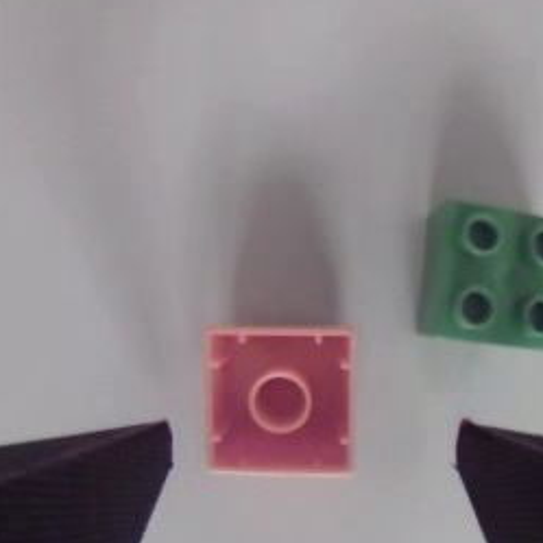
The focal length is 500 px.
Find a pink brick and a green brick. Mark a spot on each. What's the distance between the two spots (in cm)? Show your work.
Pink brick: at (278, 400), depth ≈ 10.6 cm
Green brick: at (496, 273), depth ≈ 10.6 cm
Gap in the image plane ≈ 5.6 cm
Depth gap = 10.6 - 10.6 = 0.0 cm
Total distance = √(gap in the image plane² + depth gap²) = √(5.6² + 0.0²) = 5.6 cm
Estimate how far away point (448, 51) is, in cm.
12.7
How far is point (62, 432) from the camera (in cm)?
12.3
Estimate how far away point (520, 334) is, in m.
0.105
